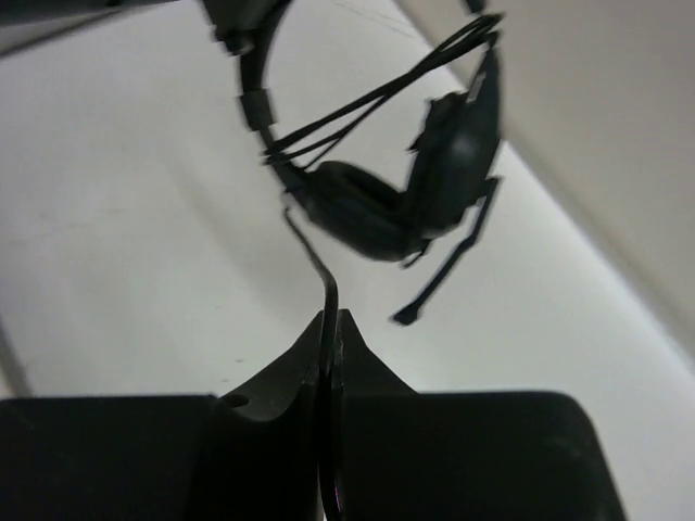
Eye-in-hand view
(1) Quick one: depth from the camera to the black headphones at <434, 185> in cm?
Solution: 26.1cm
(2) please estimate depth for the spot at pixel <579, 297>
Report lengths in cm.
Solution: 57.9cm
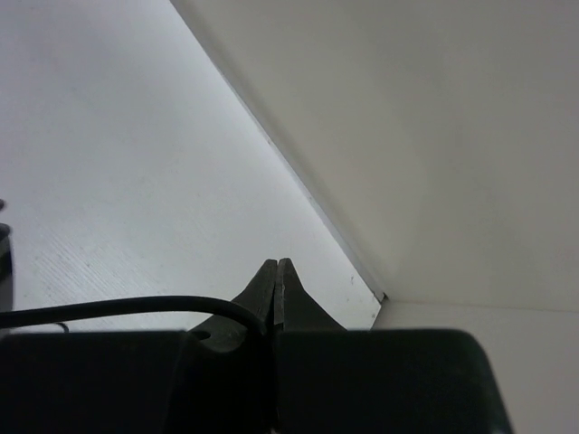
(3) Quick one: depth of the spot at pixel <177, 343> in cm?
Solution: 3.3cm
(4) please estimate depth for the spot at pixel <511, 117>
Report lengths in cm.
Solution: 40.4cm
